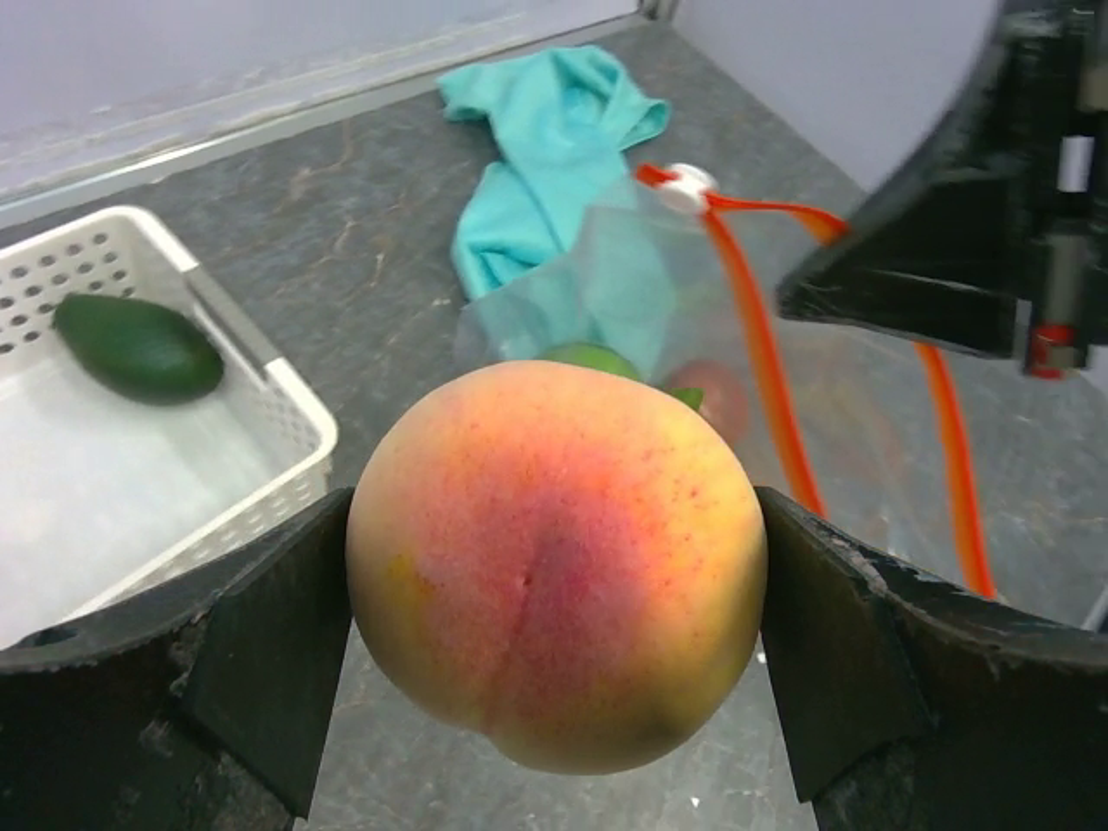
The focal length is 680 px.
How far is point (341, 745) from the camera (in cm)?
35.8
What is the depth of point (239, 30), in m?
0.528
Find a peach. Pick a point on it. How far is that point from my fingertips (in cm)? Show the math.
Where the fingertips would meet: at (553, 501), depth ≈ 14.9 cm
Peach: at (554, 563), depth ≈ 10.5 cm
Forward = object depth − fingertip depth = 10.5 − 14.9 = -4.4 cm
Right of the fingertips ≈ 0.1 cm
Down from the fingertips ≈ 0.4 cm
Total distance = √(forward² + right² + down²) = √((-4.4)² + 0.1² + 0.4²) = 4.4 cm
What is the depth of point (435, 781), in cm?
36.0
